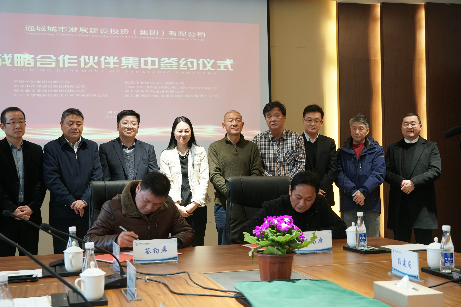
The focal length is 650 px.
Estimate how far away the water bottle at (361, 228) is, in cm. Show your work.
Opposite edges: (361, 212), (361, 248)
True size across the line of sight ≈ 19.5 cm
Size in the image = 248 − 212 = 36 px
Distance = focal length × true size ÷ size in the image = 650 × 19.5 ÷ 36 = 352.1 cm
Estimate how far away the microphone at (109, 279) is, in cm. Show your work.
Opposite edges: (41, 224), (126, 286)
True size across the line of sight ≈ 40.5 cm
Size in the image = √((126 − 41)² + (286 − 224)²) = 105 px
Distance = focal length × true size ÷ size in the image = 650 × 40.5 ÷ 105 = 250.7 cm
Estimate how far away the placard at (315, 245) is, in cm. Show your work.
Opposite edges: (294, 250), (332, 248)
True size across the line of sight ≈ 19.1 cm
Size in the image = √((332 − 294)² + (250 − 248)²) = 38 px
Distance = focal length × true size ÷ size in the image = 650 × 19.1 ÷ 38 = 326.7 cm
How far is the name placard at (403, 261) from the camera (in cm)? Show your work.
Opposite edges: (391, 247), (418, 280)
True size across the line of sight ≈ 17.0 cm
Size in the image = √((418 − 391)² + (280 − 247)²) = 43 px
Distance = focal length × true size ÷ size in the image = 650 × 17.0 ÷ 43 = 257.0 cm
